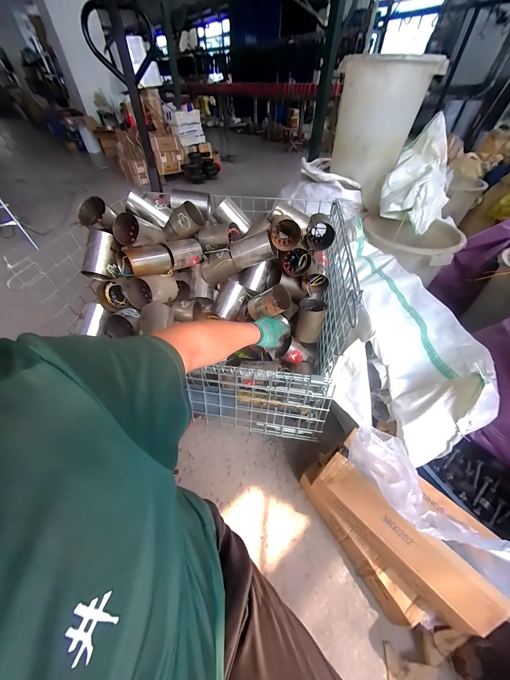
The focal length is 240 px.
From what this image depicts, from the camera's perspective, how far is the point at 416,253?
935 millimetres

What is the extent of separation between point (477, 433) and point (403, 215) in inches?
35.59

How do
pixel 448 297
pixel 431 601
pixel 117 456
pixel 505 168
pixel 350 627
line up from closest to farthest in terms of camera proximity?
pixel 117 456
pixel 431 601
pixel 350 627
pixel 448 297
pixel 505 168

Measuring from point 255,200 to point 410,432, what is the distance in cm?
89.9

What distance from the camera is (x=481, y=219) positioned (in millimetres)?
1667

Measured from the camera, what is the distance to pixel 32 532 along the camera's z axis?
0.452 ft

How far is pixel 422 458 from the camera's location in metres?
0.652

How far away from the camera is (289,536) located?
2.304ft

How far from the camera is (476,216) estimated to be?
1731 mm

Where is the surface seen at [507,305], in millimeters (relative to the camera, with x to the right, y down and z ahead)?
(895, -124, 833)

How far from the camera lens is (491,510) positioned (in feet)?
2.194

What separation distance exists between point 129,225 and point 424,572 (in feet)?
3.757

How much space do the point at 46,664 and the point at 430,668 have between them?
843mm

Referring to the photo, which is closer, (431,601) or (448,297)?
(431,601)

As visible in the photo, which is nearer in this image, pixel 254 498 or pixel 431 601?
pixel 431 601

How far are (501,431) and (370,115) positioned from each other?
1.337m

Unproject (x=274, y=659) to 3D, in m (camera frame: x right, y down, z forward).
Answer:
(0.024, 0.399, 0.294)

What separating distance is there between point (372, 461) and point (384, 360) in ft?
0.879

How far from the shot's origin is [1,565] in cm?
12.7

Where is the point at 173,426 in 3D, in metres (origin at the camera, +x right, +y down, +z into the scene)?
(-0.099, 0.105, 0.287)

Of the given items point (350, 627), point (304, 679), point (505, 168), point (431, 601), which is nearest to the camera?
point (304, 679)

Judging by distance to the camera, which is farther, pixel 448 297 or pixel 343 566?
pixel 448 297

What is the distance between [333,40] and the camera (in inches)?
67.76
